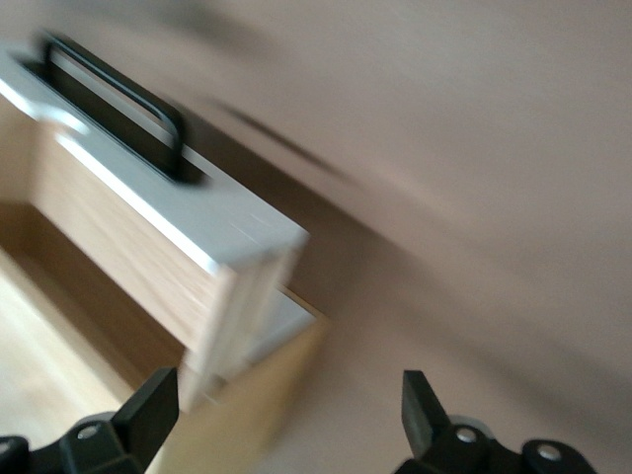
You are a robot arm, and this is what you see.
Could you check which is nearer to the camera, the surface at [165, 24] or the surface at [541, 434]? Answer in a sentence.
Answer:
The surface at [541, 434] is nearer.
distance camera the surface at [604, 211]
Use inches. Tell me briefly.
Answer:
10.3 in or so.
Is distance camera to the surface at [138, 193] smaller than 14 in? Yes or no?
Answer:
Yes.
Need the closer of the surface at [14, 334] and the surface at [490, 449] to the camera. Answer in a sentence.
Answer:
The surface at [490, 449] is closest.
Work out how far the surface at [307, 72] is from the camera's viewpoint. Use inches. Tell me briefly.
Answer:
Approximately 13.8 in.
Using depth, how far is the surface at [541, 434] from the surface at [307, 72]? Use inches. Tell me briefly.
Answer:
Best guess: 14.7 in.
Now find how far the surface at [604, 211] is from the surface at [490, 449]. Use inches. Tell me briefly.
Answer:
Looks like 9.3 in.
